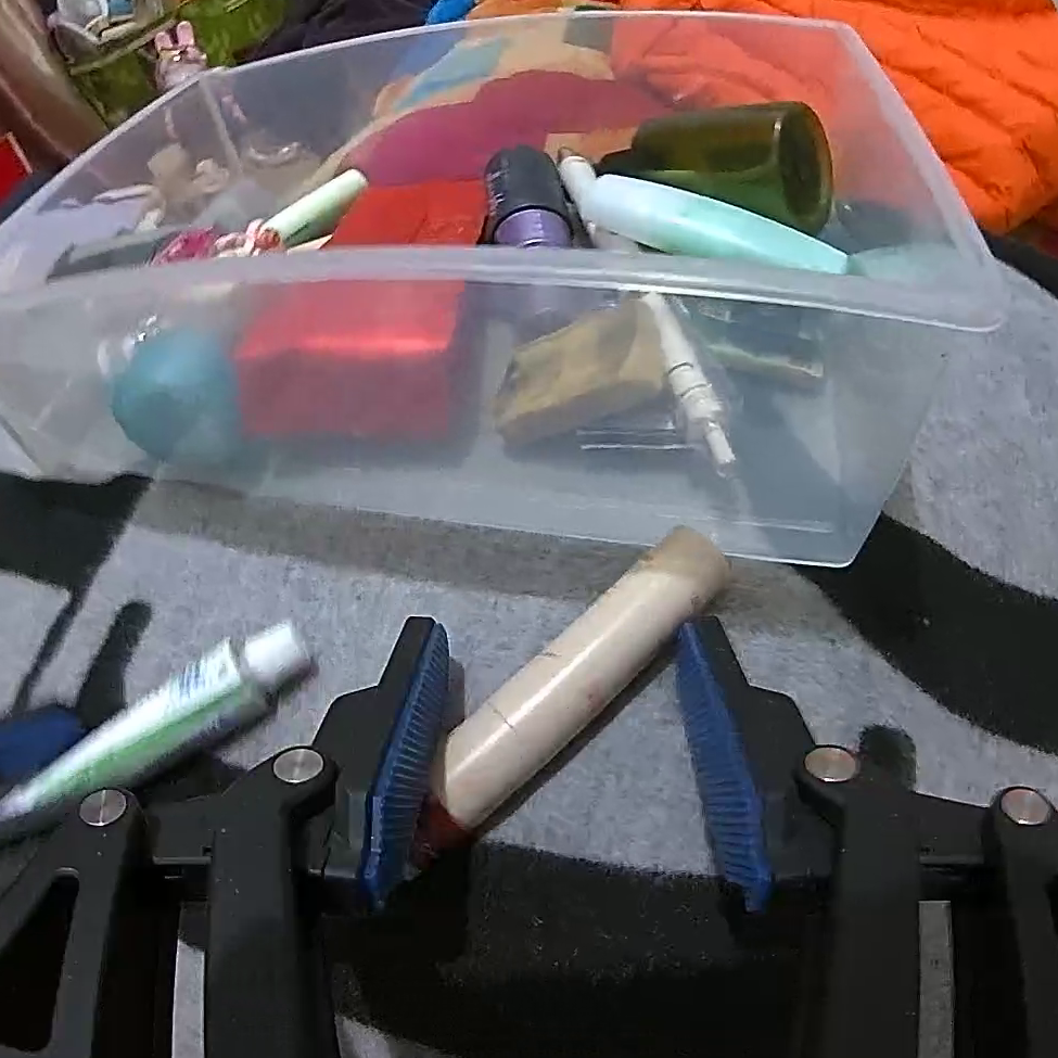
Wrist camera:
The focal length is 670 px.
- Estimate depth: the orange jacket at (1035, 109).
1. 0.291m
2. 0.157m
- 1
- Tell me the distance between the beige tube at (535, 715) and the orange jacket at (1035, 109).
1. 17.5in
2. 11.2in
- 1
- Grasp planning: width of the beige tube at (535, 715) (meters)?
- 0.015m
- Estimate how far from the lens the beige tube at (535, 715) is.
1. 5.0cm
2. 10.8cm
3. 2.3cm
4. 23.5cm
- 2
